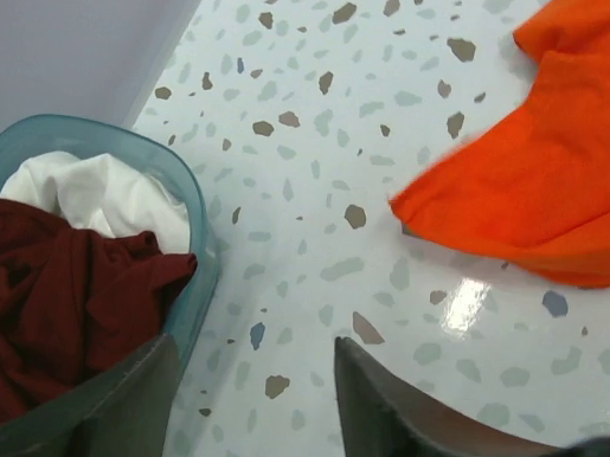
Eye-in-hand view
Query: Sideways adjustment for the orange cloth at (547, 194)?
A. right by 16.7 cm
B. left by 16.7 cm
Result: A
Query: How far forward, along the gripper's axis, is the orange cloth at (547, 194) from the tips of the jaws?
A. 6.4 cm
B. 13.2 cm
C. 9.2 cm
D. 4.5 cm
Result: B
